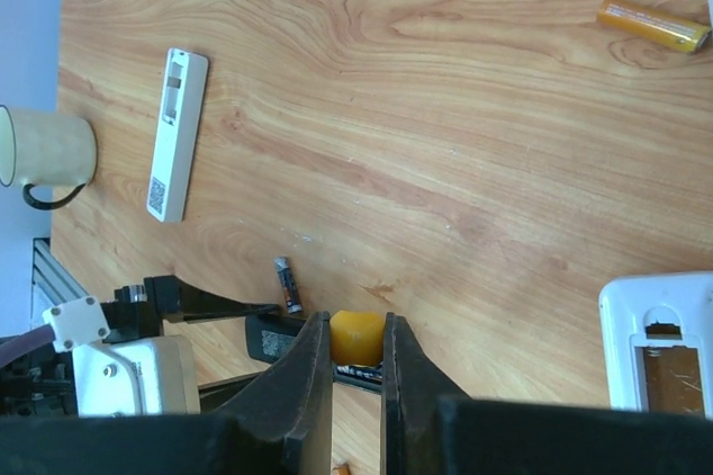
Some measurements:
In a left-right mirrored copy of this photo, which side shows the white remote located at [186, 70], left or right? Right.
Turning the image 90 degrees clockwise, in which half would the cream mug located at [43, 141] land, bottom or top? Top.
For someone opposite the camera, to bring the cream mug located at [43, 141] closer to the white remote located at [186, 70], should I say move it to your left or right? Left.
